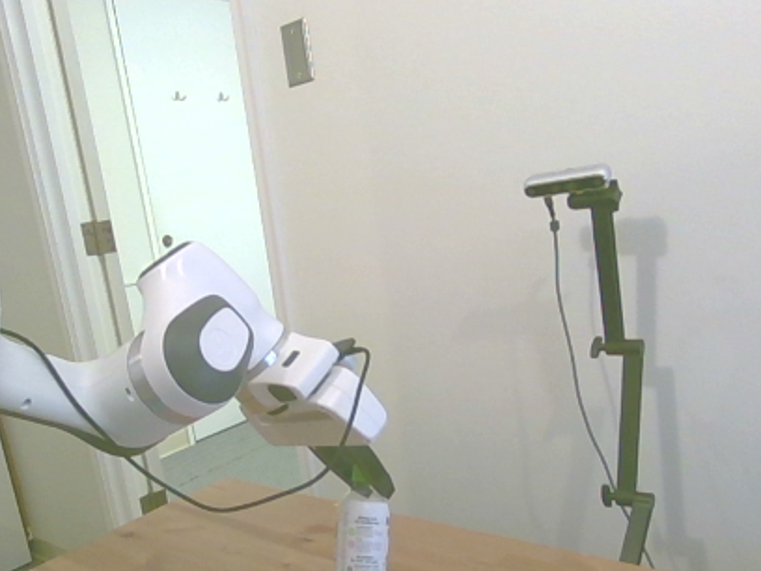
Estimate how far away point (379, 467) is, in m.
0.81
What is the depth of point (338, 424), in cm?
72.2
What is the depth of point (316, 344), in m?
0.72
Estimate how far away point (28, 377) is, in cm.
62.3
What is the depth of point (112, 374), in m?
0.66
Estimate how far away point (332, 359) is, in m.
0.70
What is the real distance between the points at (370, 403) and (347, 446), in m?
0.08
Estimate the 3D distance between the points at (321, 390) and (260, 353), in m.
0.07
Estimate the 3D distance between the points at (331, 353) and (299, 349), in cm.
3.6
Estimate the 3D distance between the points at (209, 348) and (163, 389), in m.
0.05
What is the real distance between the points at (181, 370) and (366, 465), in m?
0.26
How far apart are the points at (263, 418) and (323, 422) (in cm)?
11.3
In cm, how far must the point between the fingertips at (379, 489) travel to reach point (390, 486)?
2.1
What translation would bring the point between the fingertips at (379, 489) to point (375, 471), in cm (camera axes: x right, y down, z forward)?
-0.6, -2.5, -3.4
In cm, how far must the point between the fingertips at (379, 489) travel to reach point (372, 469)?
4.8
